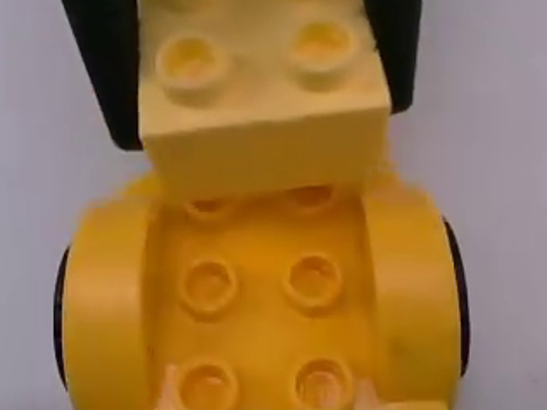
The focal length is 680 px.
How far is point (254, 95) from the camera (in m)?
0.087
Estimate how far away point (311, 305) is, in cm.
9.7
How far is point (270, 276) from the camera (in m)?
0.102
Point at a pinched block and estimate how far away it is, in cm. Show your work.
Location: (259, 19)
Opposite edges: (141, 74), (374, 47)
Size in pixels = √((374 − 141)² + (74 − 47)²) = 235 px
True size ≈ 3.1 cm
Distance = focal length × true size / size in pixels = 680 × 3.1 / 235 = 9.0 cm
